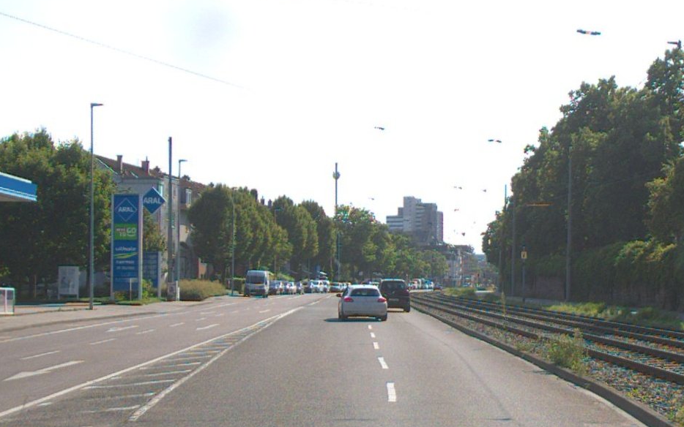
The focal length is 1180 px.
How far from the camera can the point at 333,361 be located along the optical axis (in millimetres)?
22398

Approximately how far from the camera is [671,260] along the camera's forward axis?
56835mm

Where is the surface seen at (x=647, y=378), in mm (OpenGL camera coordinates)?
(4964, -2555, -18843)

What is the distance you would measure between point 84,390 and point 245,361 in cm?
552

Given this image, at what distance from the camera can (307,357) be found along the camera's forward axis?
2336 centimetres

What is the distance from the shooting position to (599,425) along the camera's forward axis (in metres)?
12.7

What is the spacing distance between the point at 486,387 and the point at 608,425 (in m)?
4.73

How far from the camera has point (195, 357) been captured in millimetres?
23607

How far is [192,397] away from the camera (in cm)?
1556

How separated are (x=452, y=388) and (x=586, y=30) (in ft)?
24.6

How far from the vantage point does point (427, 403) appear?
14798mm

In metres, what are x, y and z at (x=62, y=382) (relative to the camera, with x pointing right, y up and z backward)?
(-4.26, -2.47, -18.35)

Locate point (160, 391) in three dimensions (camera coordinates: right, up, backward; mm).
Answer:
(-2509, -2345, -16452)

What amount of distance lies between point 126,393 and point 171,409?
240 centimetres

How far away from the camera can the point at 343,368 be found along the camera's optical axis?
2051 cm

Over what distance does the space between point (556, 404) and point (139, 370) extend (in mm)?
8222

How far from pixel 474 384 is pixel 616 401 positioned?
2909 mm

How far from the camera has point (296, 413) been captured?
13.7m
